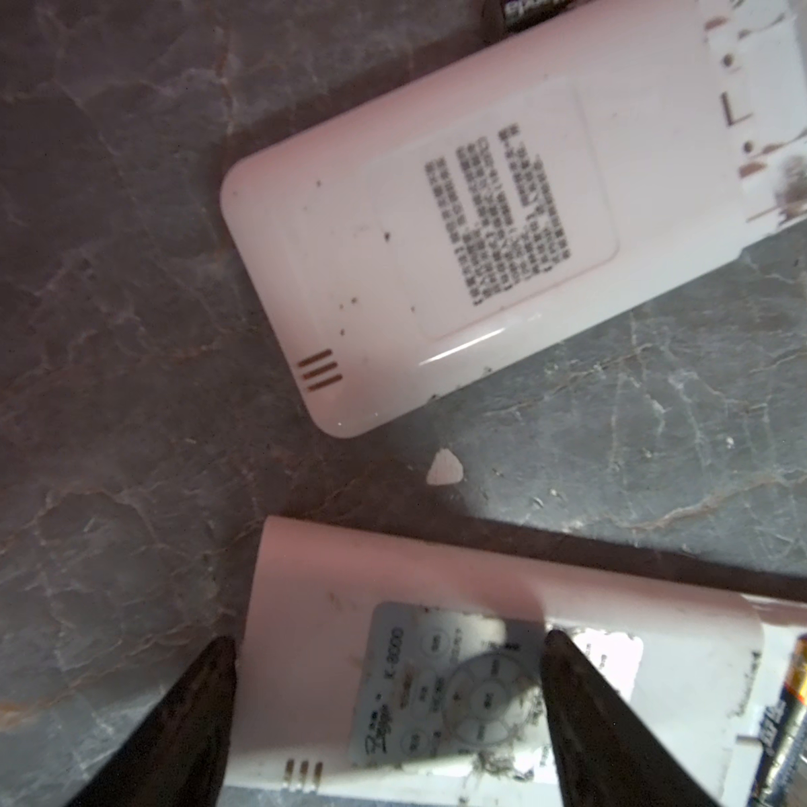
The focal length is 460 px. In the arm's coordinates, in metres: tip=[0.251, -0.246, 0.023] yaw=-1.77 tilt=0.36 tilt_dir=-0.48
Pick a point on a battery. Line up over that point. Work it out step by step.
Battery: pixel (785, 727)
Going straight down, the gripper lands at: (384, 660)
Gap right in the image ≈ 0.098 m
Gap up in the image ≈ -0.023 m
Image right, in the arm's axes = (cos(yaw), sin(yaw)) = (cos(-1.77), sin(-1.77)) = (-0.198, -0.980)
Image up, in the arm's axes = (-sin(yaw), cos(yaw)) = (0.980, -0.198)
Move = gap right × image right + gap up × image up = 0.098 × (-0.198, -0.980) + (-0.023) × (0.980, -0.198) = (-0.042, -0.091) m
New position = tip + move = (0.251, -0.246) + (-0.042, -0.091) = (0.209, -0.337) m
Length of the move = √((-0.042)² + (-0.091)²) = 0.100 m
Lined up already (within 0.02 m)? 0.100 ≥ 0.02, so no
